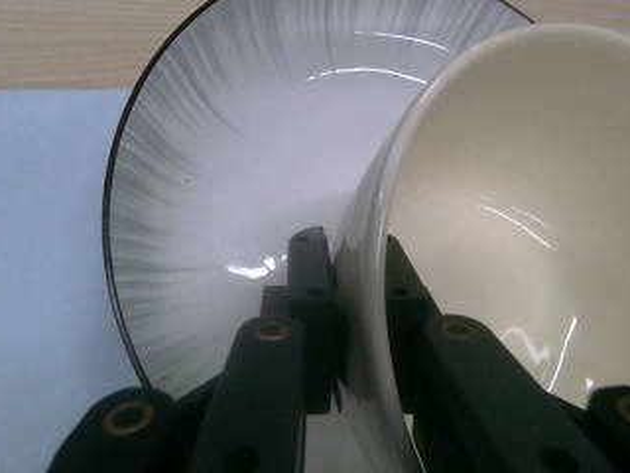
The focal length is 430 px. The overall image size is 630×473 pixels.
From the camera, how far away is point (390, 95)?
158 millimetres

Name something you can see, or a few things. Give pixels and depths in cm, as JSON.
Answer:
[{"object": "plate", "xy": [217, 178], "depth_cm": 12.8}, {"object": "cream bowl", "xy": [562, 227], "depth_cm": 12.8}]

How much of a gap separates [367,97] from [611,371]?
0.114 m

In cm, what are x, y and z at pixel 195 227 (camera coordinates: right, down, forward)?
(-3.4, -0.3, 12.1)

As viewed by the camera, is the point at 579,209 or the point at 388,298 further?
the point at 579,209

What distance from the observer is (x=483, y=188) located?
12.9 centimetres

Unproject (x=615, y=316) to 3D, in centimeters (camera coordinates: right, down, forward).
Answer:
(8.5, 2.3, 12.4)

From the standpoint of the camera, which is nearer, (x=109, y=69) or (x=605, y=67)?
(x=605, y=67)

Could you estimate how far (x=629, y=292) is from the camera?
12.1cm

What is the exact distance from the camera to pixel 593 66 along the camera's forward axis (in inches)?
3.60

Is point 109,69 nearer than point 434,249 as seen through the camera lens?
No

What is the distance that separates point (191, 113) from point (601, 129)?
105 millimetres

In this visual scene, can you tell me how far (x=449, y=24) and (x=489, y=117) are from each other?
0.229ft

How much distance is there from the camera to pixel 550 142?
11.2cm

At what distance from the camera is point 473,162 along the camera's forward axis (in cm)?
12.2

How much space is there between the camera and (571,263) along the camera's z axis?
129 millimetres

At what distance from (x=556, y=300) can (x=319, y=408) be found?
9.1cm

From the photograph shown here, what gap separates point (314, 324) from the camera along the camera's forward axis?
7.7 centimetres
